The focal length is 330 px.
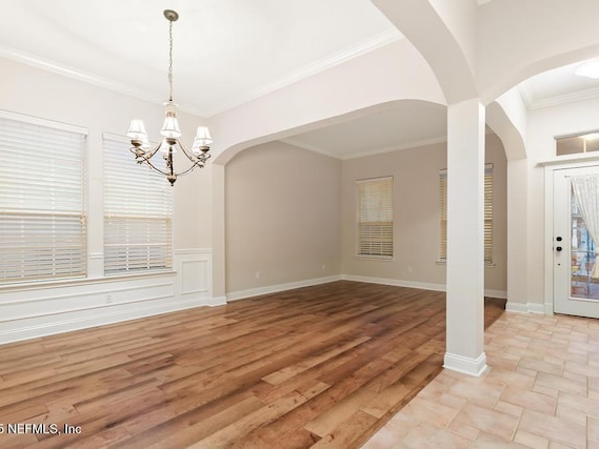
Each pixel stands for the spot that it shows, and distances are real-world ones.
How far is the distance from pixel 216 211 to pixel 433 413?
13.9 ft

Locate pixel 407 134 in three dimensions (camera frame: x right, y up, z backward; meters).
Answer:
(2.11, 1.76, -6.37)

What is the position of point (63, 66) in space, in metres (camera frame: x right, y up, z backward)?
(-2.83, 1.90, -3.94)

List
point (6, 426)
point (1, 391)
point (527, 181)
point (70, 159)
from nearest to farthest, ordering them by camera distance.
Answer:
1. point (6, 426)
2. point (1, 391)
3. point (70, 159)
4. point (527, 181)

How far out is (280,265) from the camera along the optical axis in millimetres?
6782

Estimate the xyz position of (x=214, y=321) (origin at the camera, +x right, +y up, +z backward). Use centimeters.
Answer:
(-117, -133, -449)

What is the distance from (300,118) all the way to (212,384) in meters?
3.10

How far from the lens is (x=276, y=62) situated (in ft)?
12.5

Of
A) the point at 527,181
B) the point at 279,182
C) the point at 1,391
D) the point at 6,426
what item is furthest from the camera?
the point at 279,182

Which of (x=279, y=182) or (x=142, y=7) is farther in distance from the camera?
(x=279, y=182)

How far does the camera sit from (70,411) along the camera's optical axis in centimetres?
224

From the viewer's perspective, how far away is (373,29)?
318 centimetres

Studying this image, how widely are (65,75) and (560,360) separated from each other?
629 cm

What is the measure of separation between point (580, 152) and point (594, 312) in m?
2.23

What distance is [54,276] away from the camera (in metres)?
3.98

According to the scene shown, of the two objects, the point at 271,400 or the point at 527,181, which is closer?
the point at 271,400

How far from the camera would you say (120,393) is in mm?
2493

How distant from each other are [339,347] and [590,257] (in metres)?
3.85

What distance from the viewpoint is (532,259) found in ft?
16.3

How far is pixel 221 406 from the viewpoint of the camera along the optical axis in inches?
90.6

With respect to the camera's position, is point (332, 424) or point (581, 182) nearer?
point (332, 424)

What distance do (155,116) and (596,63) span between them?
5398 mm

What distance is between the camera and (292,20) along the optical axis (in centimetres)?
302
